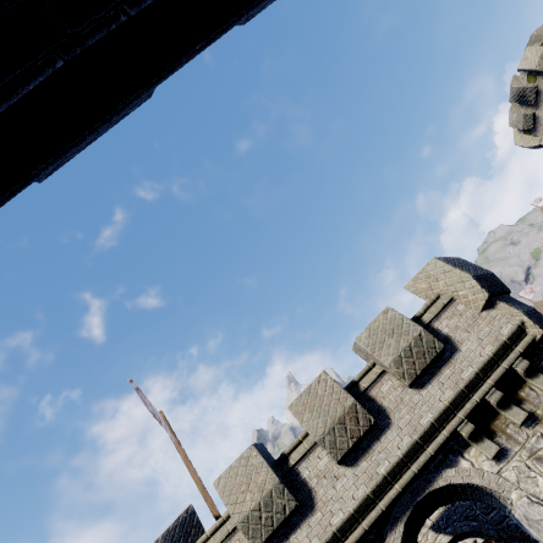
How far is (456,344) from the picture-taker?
9.65 m

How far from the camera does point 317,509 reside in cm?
862

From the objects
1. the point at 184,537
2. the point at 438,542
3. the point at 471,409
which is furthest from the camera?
the point at 438,542

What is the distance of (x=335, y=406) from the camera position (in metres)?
9.38

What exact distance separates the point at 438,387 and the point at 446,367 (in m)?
0.55

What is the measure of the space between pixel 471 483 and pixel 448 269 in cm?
520

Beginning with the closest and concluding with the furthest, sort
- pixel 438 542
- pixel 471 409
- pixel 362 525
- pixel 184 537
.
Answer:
pixel 362 525 < pixel 471 409 < pixel 184 537 < pixel 438 542

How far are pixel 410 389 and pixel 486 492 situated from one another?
8.53ft

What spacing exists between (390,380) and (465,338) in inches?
84.6

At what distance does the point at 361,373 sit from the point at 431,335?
2033mm

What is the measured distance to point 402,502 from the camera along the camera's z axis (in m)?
8.38

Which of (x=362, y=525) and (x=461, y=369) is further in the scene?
(x=461, y=369)

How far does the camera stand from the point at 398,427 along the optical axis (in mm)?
8999

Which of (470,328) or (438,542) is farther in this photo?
(438,542)

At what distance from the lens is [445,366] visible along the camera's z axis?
9418mm

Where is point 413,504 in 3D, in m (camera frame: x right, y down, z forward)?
(3.12, 5.10, 8.26)

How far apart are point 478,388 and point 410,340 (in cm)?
184

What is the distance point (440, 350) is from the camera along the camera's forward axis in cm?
947

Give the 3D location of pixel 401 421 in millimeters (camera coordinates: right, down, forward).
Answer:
(3098, 3571, 9049)

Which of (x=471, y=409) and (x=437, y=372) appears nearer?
(x=471, y=409)

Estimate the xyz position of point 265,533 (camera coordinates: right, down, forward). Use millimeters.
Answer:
(-104, 5846, 8469)

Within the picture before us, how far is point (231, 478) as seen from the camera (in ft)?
30.6

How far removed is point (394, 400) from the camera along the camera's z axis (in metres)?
9.42
